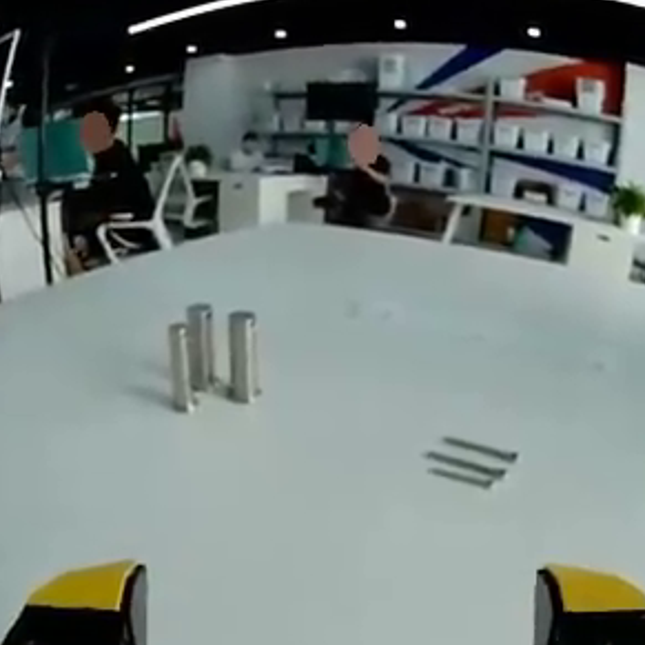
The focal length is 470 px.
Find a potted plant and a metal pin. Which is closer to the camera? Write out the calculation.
Potted plant: at (630, 200), depth ≈ 263.0 cm
Metal pin: at (247, 388), depth ≈ 34.0 cm
Compare the depths: 34.0 < 263.0
Closer to the camera: metal pin
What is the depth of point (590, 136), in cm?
416.1
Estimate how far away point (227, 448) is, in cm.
28.9
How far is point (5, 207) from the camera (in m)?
1.66
